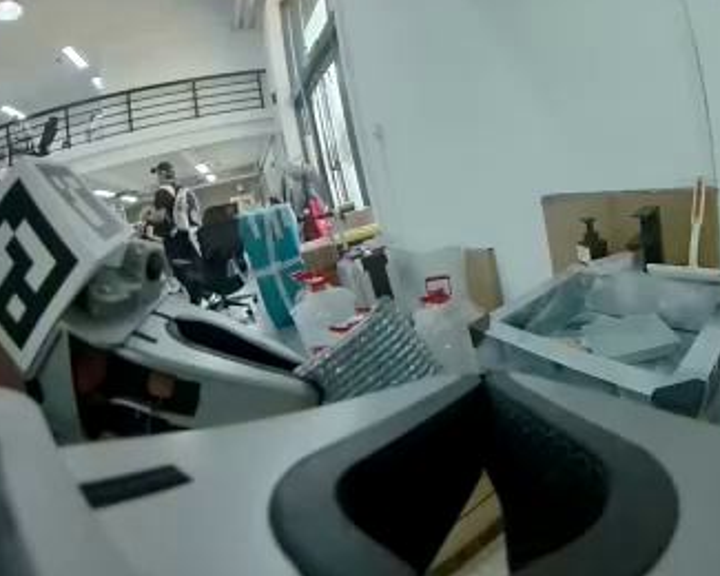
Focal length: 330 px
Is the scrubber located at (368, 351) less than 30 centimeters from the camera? yes
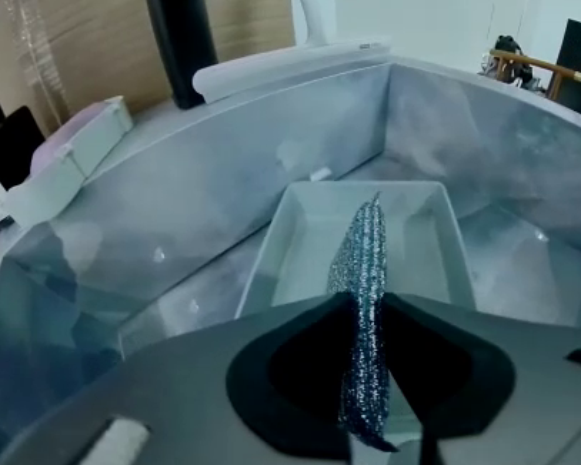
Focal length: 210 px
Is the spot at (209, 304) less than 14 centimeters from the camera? no
